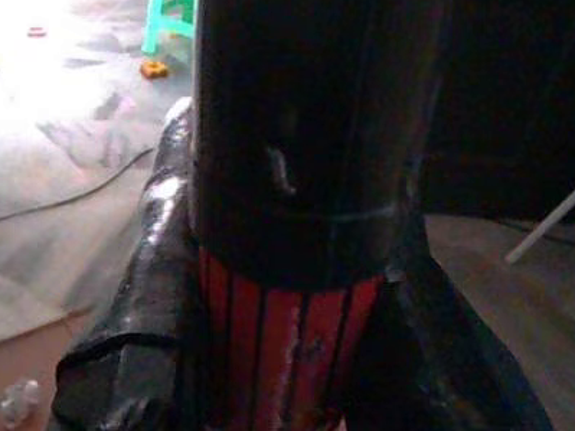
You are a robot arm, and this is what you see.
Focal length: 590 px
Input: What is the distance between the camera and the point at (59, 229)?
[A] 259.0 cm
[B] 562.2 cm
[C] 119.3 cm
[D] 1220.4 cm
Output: [C]
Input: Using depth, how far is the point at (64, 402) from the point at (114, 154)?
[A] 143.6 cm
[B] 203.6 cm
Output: [A]
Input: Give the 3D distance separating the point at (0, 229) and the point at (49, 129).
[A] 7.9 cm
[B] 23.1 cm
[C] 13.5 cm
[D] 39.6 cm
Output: [D]
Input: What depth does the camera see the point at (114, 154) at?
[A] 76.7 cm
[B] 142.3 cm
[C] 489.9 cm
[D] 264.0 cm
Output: [B]
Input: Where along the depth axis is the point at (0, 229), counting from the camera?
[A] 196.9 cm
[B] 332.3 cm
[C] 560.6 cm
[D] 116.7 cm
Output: [D]
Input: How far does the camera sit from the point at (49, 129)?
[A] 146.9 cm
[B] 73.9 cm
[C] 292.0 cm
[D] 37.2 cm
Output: [A]
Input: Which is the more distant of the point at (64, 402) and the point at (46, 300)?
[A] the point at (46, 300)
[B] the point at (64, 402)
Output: [A]
